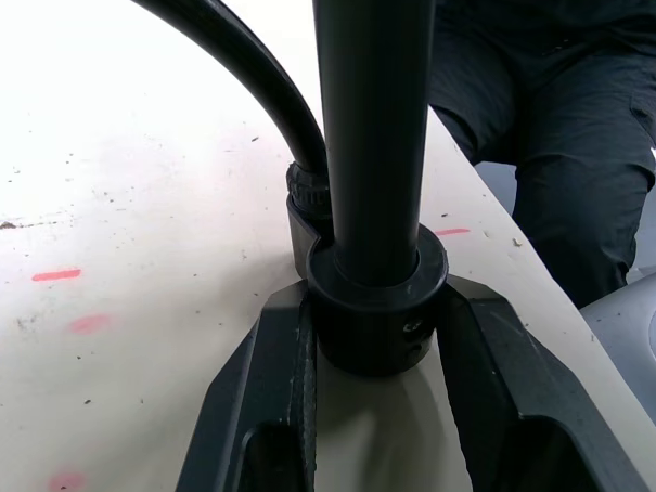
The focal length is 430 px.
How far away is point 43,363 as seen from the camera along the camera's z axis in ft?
0.309

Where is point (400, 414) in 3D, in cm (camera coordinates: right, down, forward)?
(1.6, 3.6, 9.1)

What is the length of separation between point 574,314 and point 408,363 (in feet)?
0.178

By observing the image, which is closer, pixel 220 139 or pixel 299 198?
pixel 299 198

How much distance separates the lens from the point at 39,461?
0.081 m

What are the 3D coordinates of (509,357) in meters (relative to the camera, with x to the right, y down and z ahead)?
(0.028, 0.017, 0.064)

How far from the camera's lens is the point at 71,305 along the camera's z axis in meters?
0.105

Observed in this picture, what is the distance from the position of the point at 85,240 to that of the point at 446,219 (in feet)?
0.353

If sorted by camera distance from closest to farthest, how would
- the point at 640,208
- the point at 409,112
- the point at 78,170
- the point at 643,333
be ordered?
1. the point at 409,112
2. the point at 78,170
3. the point at 643,333
4. the point at 640,208

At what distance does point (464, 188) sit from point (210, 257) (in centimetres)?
8.9

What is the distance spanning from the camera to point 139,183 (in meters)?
0.138

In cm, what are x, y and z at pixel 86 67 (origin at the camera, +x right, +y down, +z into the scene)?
(-10.8, -8.0, 19.0)

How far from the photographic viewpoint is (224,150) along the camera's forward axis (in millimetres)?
153

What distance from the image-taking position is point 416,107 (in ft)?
0.197

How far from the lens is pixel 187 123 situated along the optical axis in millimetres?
164

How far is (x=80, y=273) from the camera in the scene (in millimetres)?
112

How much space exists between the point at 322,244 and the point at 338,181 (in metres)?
0.022

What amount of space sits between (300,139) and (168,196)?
0.070m

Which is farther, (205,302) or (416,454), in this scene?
(205,302)

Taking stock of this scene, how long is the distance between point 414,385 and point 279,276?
4.4 centimetres

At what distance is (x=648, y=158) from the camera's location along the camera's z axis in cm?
46.1

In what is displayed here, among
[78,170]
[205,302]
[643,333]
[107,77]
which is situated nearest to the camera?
[205,302]

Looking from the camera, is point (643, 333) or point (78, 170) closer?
point (78, 170)
